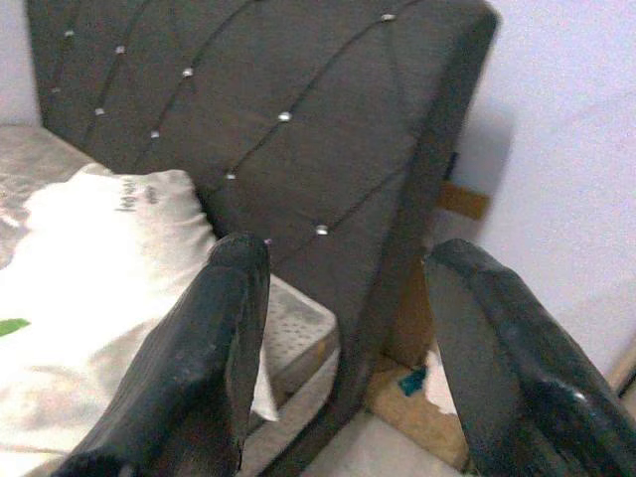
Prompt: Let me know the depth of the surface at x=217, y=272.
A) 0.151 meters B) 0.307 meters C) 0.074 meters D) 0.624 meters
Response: C)

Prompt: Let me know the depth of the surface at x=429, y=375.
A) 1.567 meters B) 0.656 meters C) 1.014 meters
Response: C)

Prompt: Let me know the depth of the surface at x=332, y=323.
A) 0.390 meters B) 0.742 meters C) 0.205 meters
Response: B)

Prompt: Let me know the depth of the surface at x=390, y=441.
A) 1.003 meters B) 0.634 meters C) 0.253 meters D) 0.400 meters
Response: A)

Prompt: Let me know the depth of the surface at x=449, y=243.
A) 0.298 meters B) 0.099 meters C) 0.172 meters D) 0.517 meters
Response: B)

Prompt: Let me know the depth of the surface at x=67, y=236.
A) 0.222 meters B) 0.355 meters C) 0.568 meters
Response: C)

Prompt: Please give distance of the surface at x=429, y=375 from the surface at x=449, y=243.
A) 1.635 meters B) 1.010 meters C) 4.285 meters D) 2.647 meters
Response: B)

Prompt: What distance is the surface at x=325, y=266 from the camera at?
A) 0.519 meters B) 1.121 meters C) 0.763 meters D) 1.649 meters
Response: C)

